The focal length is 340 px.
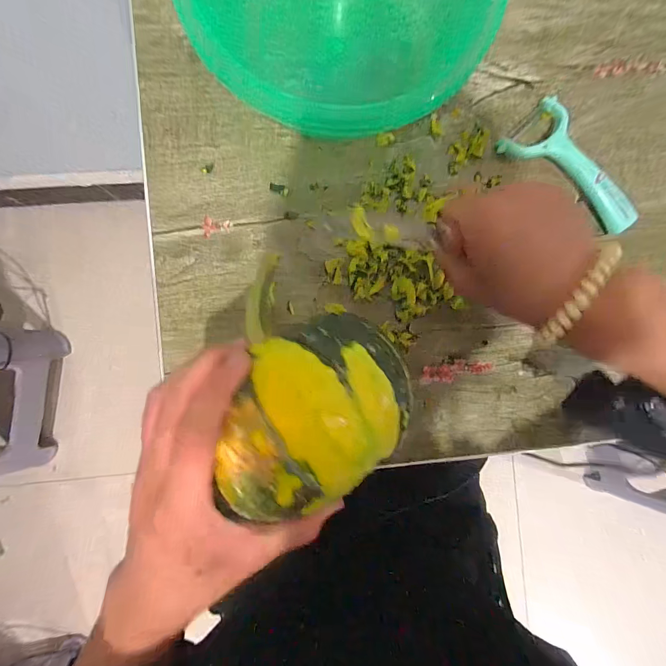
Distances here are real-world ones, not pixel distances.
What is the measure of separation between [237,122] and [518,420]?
37.5cm

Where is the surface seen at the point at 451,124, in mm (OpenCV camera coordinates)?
(111, -195, 315)

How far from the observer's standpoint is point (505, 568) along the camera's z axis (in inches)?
17.59

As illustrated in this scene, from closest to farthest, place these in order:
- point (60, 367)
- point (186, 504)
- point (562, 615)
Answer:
point (186, 504)
point (562, 615)
point (60, 367)

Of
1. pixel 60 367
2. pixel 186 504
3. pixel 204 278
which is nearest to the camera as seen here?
pixel 186 504

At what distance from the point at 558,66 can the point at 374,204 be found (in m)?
0.223

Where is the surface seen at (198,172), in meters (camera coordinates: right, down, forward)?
(-0.121, -0.145, 0.304)

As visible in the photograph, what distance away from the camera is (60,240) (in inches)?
39.90

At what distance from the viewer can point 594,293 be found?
0.189m

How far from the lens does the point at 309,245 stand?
0.307m

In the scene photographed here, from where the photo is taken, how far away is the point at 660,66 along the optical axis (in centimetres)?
32.5

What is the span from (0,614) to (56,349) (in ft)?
2.605

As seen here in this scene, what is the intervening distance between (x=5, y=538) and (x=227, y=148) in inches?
52.42

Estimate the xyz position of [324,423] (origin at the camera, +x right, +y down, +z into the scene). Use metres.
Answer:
(-0.004, 0.044, 0.163)

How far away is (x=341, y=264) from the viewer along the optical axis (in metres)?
0.307

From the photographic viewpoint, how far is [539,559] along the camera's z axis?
41.5cm

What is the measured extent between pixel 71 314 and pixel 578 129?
50.42 inches

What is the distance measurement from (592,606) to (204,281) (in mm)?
518

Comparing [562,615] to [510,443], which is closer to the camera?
[510,443]

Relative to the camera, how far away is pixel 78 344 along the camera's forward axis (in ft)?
3.404

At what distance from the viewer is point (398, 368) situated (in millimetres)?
198

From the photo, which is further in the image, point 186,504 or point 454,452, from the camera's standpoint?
point 454,452

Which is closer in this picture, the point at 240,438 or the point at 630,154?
the point at 240,438
